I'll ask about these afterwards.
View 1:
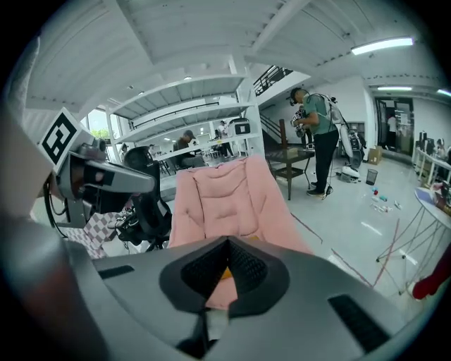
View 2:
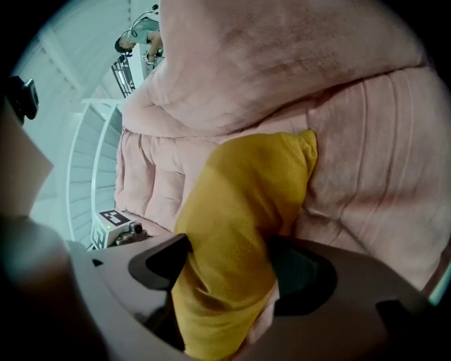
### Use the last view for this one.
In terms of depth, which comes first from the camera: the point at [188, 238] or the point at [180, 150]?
The point at [188, 238] is the nearer one.

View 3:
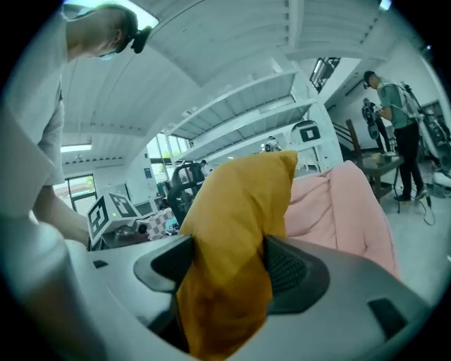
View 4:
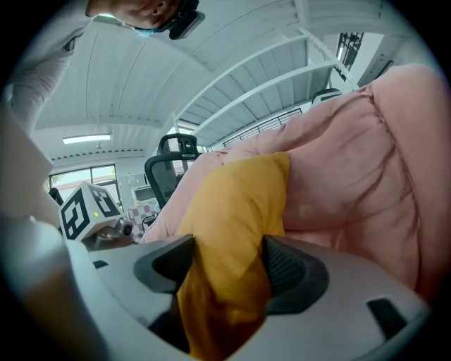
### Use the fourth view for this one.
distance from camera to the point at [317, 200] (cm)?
It's about 11.9 cm away.

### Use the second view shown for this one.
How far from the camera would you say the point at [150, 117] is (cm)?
Looks like 25.3 cm.

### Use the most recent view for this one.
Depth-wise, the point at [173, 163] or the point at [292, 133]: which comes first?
I'd say the point at [292, 133].

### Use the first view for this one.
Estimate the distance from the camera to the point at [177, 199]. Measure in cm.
About 63.3 cm from the camera.

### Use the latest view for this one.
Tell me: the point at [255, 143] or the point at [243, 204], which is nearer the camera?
The point at [243, 204].

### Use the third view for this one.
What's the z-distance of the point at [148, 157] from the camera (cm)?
I'd estimate 404.1 cm.

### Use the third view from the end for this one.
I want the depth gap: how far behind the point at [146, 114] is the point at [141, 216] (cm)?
Roughly 13.2 cm farther from the camera.

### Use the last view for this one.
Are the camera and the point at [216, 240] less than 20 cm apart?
Yep

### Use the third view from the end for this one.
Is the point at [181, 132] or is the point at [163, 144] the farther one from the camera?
It would be the point at [163, 144].

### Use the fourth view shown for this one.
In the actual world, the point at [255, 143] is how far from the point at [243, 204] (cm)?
That's roughly 16.4 cm.

